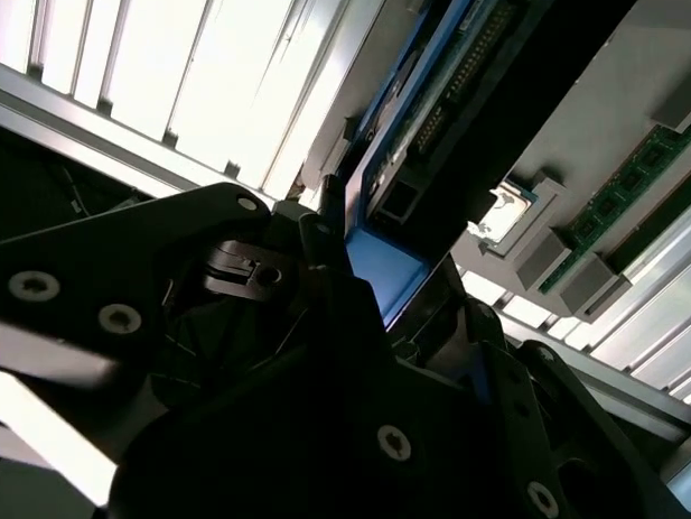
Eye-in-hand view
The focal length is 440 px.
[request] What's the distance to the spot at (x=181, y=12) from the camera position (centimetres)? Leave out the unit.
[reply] 22.5
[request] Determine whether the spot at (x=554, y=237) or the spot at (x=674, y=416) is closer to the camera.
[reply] spot at (x=554, y=237)
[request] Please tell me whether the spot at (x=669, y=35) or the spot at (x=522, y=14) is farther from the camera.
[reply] spot at (x=669, y=35)
